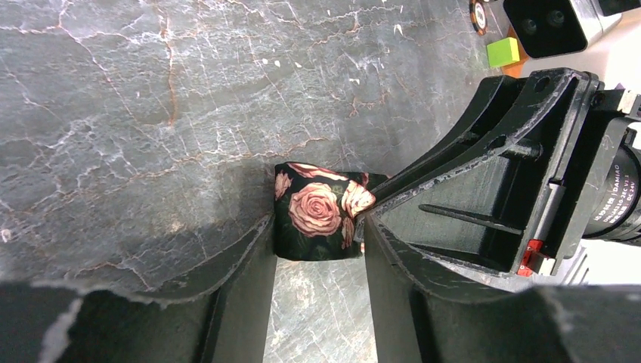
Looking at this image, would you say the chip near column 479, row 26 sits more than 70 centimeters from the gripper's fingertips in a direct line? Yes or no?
No.
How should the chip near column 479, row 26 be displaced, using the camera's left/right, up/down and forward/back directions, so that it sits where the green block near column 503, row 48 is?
3 centimeters to the right; 2 centimeters down; 1 centimeter forward.
